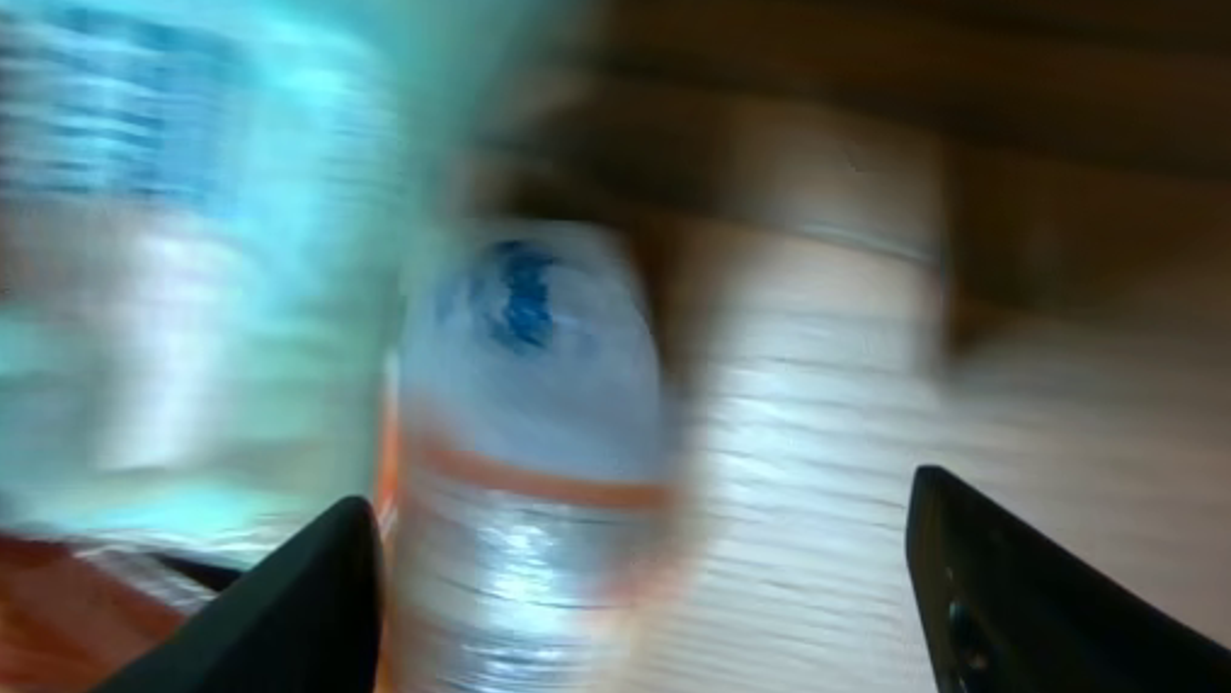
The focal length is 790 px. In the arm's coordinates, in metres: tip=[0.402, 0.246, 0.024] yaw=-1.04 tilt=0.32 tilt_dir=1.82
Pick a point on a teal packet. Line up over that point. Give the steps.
Teal packet: at (173, 146)
Going straight down, the gripper lands at: (644, 505)
Error right in the picture: about -0.068 m
Error up in the picture: about 0.044 m
Picture right, in the arm's axes = (cos(yaw), sin(yaw)) = (cos(-1.04), sin(-1.04)) = (0.506, -0.862)
Picture up, in the arm's axes = (-sin(yaw), cos(yaw)) = (0.862, 0.506)
Move = error right * picture right + error up * picture up = -0.068 * (0.506, -0.862) + 0.044 * (0.862, 0.506) = (0.004, 0.081) m
Goal = tip + move = (0.402, 0.246) + (0.004, 0.081) = (0.406, 0.327) m
Distance to move = sqrt(0.004^2 + 0.081^2) = 0.081 m
Lined up before moving (within 0.02 m)? 0.081 >= 0.02, so no
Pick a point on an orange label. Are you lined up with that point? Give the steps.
Orange label: at (544, 483)
Going straight down, the gripper lands at: (644, 505)
Error right in the picture: about -0.011 m
Error up in the picture: about 0.005 m
Picture right, in the arm's axes = (cos(yaw), sin(yaw)) = (cos(-1.04), sin(-1.04)) = (0.506, -0.862)
Picture up, in the arm's axes = (-sin(yaw), cos(yaw)) = (0.862, 0.506)
Move = error right * picture right + error up * picture up = -0.011 * (0.506, -0.862) + 0.005 * (0.862, 0.506) = (-0.001, 0.012) m
Goal = tip + move = (0.402, 0.246) + (-0.001, 0.012) = (0.401, 0.258) m
Distance to move = sqrt((-0.001)^2 + 0.012^2) = 0.012 m
Lined up (within 0.02 m)? 0.012 < 0.02, so yes
